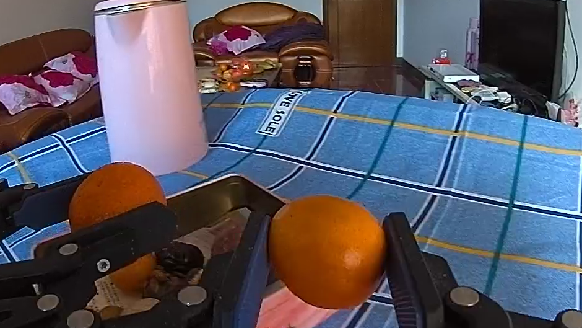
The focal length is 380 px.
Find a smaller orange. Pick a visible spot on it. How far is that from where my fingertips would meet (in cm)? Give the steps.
Where the fingertips would meet: at (327, 229), depth ≈ 12.9 cm
Smaller orange: at (327, 247), depth ≈ 10.0 cm
Ahead = object depth − fingertip depth = 10.0 − 12.9 = -2.9 cm
Right of the fingertips ≈ 0.0 cm
Down from the fingertips ≈ -0.3 cm
Total distance = √(ahead² + right² + down²) = √((-2.9)² + 0.0² + (-0.3)²) = 2.9 cm
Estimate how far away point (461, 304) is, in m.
0.072
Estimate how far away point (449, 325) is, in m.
0.070
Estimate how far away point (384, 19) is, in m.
4.379
